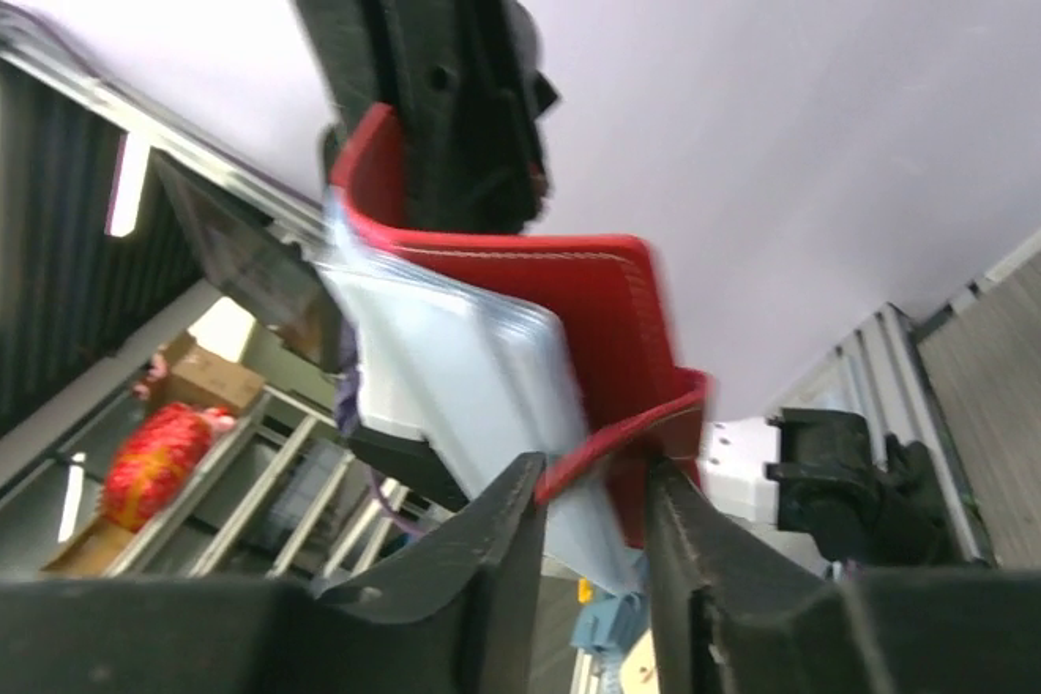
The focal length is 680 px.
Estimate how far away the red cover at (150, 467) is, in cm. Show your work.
True size: about 68.1 cm
Edge pixels: (114, 521), (191, 409)
Size in pixels = sqrt((191 - 114)^2 + (521 - 409)^2) = 136 px
Distance from the camera = focal length * true size / size in pixels = 680 * 68.1 / 136 = 340.5 cm
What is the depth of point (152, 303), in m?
4.224
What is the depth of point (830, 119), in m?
0.631
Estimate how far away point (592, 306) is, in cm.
13.0
